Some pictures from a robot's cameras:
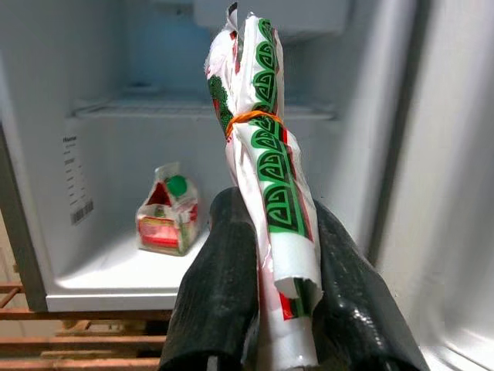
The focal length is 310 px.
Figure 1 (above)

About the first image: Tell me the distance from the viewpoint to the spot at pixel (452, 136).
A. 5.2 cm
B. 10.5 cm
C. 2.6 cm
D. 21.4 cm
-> D
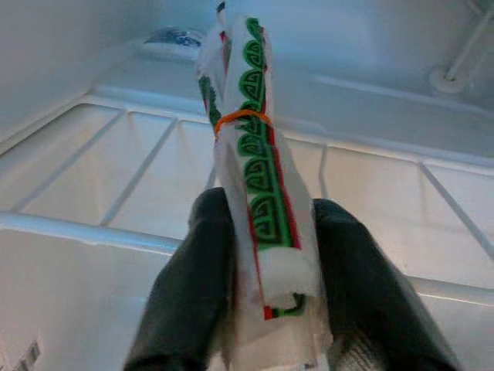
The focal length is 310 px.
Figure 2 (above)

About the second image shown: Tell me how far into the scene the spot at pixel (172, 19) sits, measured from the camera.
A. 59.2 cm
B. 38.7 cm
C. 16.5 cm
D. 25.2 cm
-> D
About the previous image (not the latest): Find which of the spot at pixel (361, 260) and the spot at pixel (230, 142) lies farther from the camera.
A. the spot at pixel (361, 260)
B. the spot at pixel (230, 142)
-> B
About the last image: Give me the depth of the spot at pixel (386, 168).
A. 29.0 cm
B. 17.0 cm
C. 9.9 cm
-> B
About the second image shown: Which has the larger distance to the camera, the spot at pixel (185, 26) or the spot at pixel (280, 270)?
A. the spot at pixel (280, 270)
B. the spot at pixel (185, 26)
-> B
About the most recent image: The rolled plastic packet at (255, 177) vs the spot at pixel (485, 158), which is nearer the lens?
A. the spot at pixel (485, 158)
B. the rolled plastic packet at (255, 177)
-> B
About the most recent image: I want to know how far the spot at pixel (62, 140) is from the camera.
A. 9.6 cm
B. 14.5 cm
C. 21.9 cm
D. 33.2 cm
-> B
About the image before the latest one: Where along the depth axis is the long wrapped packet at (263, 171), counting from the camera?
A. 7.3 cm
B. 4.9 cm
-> A
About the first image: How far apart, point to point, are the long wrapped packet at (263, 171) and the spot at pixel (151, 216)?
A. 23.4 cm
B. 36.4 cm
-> B
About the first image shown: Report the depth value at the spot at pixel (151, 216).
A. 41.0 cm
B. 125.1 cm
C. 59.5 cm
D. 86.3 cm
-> A
